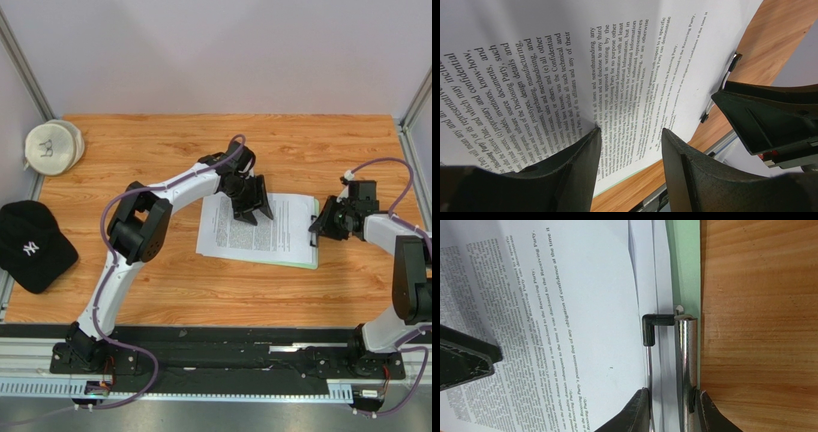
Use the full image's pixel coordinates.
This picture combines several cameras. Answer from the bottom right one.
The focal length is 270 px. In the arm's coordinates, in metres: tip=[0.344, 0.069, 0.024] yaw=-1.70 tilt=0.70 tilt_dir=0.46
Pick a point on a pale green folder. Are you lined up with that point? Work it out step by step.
Pale green folder: at (685, 266)
Where the gripper would land, going straight down: (670, 396)
Offset right in the image: about 0.007 m
Offset up in the image: about 0.068 m
Image right, in the arm's axes = (cos(yaw), sin(yaw)) = (cos(-1.70), sin(-1.70)) = (-0.129, -0.992)
Image up, in the arm's axes = (-sin(yaw), cos(yaw)) = (0.992, -0.129)
Move = offset right * image right + offset up * image up = 0.007 * (-0.129, -0.992) + 0.068 * (0.992, -0.129) = (0.067, -0.016) m
Goal = tip + move = (0.344, 0.069) + (0.067, -0.016) = (0.411, 0.053) m
Length of the move = sqrt(0.067^2 + (-0.016)^2) = 0.069 m
Lined up (within 0.02 m)? 0.069 >= 0.02, so no
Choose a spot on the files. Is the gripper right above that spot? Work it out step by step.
Files: at (562, 310)
Where the gripper would land, going straight down: (670, 396)
Offset right in the image: about -0.076 m
Offset up in the image: about 0.044 m
Image right, in the arm's axes = (cos(yaw), sin(yaw)) = (cos(-1.70), sin(-1.70)) = (-0.129, -0.992)
Image up, in the arm's axes = (-sin(yaw), cos(yaw)) = (0.992, -0.129)
Move = offset right * image right + offset up * image up = -0.076 * (-0.129, -0.992) + 0.044 * (0.992, -0.129) = (0.053, 0.070) m
Goal = tip + move = (0.344, 0.069) + (0.053, 0.070) = (0.397, 0.139) m
Length of the move = sqrt(0.053^2 + 0.070^2) = 0.088 m
Lined up (within 0.02 m)? 0.088 >= 0.02, so no
